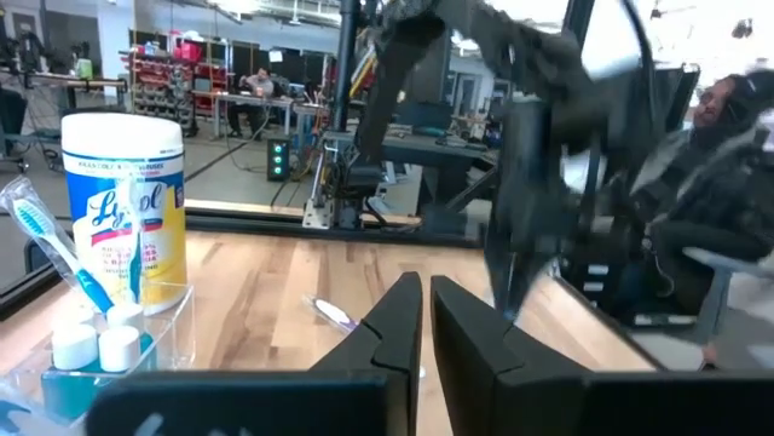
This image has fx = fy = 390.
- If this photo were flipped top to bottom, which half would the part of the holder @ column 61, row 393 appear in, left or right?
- Left.
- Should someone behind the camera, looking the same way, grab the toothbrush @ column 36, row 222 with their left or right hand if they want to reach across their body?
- Right.
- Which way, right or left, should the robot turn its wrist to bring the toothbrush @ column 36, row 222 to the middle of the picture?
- Left.
